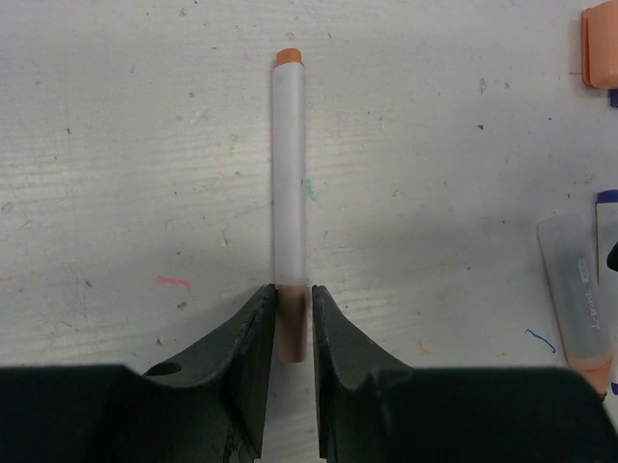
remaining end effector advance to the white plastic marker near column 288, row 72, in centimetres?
6.2
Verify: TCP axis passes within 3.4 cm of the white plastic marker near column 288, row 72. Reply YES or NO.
NO
